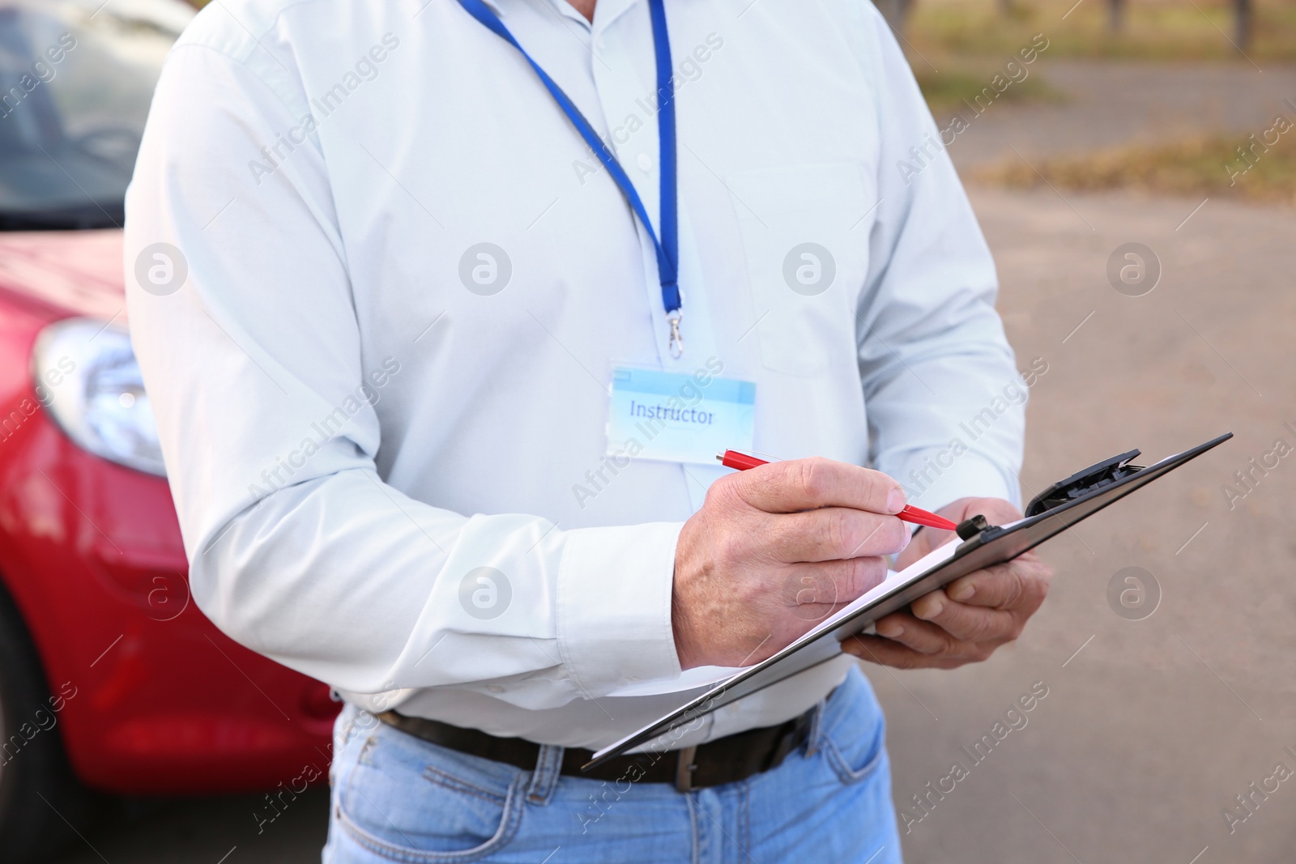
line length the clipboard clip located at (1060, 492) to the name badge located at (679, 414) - 23.6 cm
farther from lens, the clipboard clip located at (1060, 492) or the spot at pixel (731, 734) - the spot at pixel (731, 734)
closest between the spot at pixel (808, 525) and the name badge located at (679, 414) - the spot at pixel (808, 525)
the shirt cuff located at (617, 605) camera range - 94.9 cm
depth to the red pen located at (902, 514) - 92.6 cm
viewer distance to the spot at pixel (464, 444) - 103.7 cm
